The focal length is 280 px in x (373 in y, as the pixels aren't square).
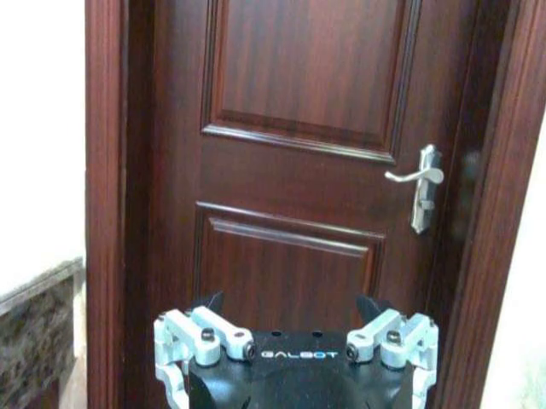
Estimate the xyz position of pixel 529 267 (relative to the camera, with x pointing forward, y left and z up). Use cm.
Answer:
(53.7, -48.8, -8.8)

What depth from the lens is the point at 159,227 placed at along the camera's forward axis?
696 millimetres

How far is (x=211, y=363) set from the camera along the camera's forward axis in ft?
0.440

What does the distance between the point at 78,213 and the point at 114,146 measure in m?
0.169

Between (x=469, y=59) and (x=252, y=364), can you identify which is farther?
(x=469, y=59)

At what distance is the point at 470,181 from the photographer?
21.45 inches

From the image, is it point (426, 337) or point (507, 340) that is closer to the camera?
point (426, 337)

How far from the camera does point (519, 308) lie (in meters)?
0.548

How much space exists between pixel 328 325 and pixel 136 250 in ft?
1.587

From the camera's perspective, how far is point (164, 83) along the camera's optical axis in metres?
0.647

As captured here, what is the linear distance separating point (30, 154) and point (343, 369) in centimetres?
79.4

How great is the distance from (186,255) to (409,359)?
25.09 inches

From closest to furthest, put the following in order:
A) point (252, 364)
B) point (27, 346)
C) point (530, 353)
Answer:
1. point (252, 364)
2. point (27, 346)
3. point (530, 353)

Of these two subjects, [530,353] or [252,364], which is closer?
[252,364]

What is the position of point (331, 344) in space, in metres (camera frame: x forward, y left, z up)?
(0.142, -0.028, -0.053)

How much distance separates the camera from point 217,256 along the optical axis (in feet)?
2.285

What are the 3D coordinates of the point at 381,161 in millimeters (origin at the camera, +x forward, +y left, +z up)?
(628, -237, 78)

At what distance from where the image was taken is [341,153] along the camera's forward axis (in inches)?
24.99

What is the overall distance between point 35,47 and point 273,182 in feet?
1.846

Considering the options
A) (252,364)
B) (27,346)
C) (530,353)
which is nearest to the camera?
(252,364)

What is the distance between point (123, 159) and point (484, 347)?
775 millimetres

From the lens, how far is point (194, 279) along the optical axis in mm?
711

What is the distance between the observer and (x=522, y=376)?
22.19 inches
